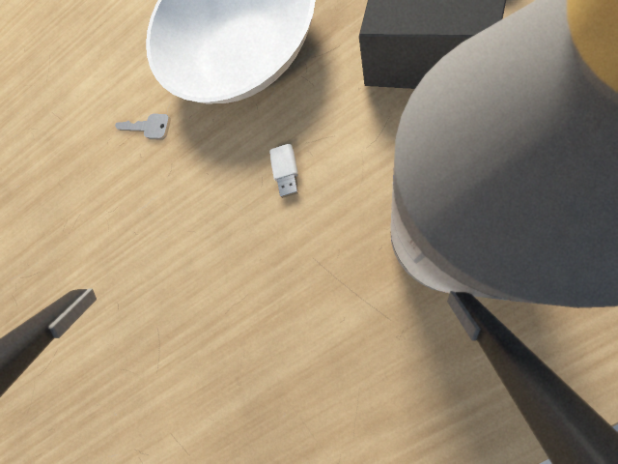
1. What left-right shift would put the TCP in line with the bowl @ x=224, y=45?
left 0.053 m
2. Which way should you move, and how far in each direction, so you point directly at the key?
left 0.114 m / up 0.027 m
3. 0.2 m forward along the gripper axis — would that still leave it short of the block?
no
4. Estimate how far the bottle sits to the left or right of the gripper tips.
right 0.042 m
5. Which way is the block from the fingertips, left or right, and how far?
right 0.065 m
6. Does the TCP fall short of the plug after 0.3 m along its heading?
no
